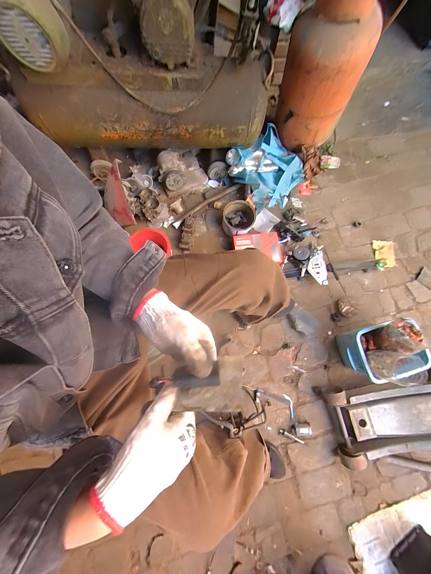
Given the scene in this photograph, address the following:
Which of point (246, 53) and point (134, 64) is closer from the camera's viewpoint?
point (134, 64)

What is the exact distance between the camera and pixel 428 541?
2.171ft

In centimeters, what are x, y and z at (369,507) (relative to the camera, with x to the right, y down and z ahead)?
(56.6, 81.4, 73.3)

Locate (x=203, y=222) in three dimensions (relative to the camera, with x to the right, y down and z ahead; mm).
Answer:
(-61, -322, 996)

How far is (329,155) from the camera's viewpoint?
1.146 metres

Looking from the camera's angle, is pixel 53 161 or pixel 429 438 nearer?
pixel 53 161

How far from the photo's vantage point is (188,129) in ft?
2.588

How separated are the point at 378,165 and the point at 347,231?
1.620ft

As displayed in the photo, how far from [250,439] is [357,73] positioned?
4.842 ft

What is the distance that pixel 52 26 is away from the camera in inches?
20.00

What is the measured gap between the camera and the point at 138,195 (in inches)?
36.31

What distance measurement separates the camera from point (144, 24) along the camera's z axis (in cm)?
53.1

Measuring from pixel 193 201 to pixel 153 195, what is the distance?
0.213 m

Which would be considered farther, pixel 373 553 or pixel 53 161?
pixel 373 553

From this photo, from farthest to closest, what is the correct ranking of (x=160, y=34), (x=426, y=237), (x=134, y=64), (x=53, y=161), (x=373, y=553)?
(x=426, y=237)
(x=373, y=553)
(x=134, y=64)
(x=160, y=34)
(x=53, y=161)

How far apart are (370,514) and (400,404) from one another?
0.412 meters

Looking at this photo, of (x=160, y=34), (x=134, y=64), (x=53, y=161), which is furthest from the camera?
(x=134, y=64)

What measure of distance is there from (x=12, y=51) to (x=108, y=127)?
0.850ft

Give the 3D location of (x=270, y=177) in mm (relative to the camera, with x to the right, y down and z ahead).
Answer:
(289, -572, 1044)

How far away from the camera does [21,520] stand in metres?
0.190

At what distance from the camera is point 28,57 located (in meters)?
0.537

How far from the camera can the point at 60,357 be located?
17.8 centimetres

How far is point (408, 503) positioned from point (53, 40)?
183.9 cm
